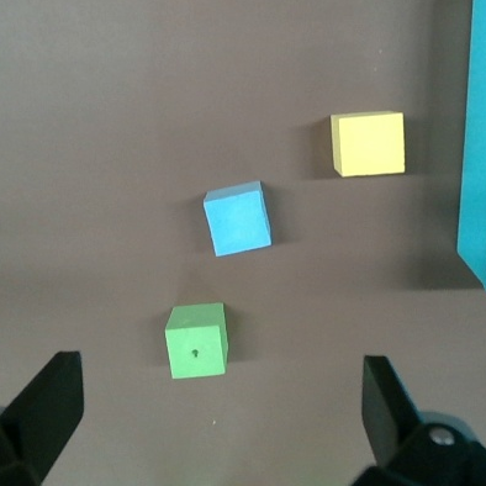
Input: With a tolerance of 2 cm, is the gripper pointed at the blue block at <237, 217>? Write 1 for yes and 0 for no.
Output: 1
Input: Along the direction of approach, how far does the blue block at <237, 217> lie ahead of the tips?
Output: about 13.2 in
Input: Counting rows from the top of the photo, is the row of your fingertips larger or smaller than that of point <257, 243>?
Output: larger
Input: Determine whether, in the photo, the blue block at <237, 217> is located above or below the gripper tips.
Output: above
